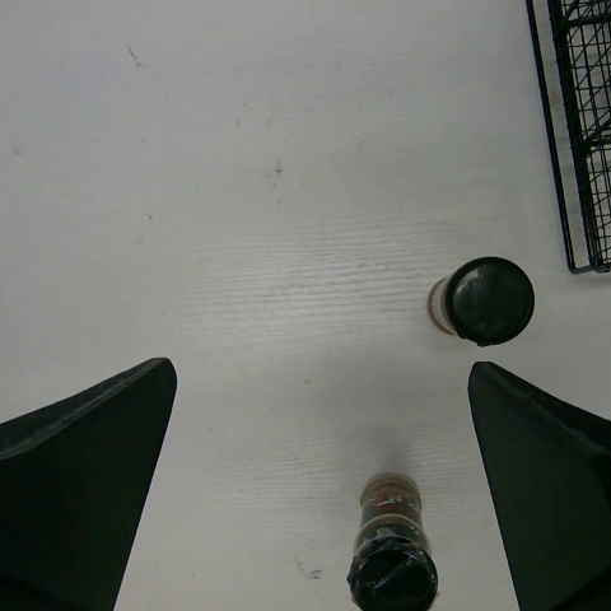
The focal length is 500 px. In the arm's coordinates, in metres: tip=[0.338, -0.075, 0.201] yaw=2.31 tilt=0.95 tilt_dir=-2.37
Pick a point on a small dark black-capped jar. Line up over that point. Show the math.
Small dark black-capped jar: at (391, 578)
Spot straight below the gripper: (344, 356)
Offset right in the picture ~ 0.026 m
Offset up in the picture ~ -0.099 m
Picture right, in the arm's axes = (cos(yaw), sin(yaw)) = (cos(2.31), sin(2.31)) = (-0.674, 0.739)
Picture up, in the arm's axes = (-sin(yaw), cos(yaw)) = (-0.739, -0.674)
Move = offset right * picture right + offset up * picture up = 0.026 * (-0.674, 0.739) + (-0.099) * (-0.739, -0.674) = (0.056, 0.086) m
Target = tip + move = (0.338, -0.075) + (0.056, 0.086) = (0.394, 0.011) m
Distance to move = sqrt(0.056**2 + 0.086**2) = 0.103 m
Lined up already (within 0.02 m)? 0.103 >= 0.02, so no
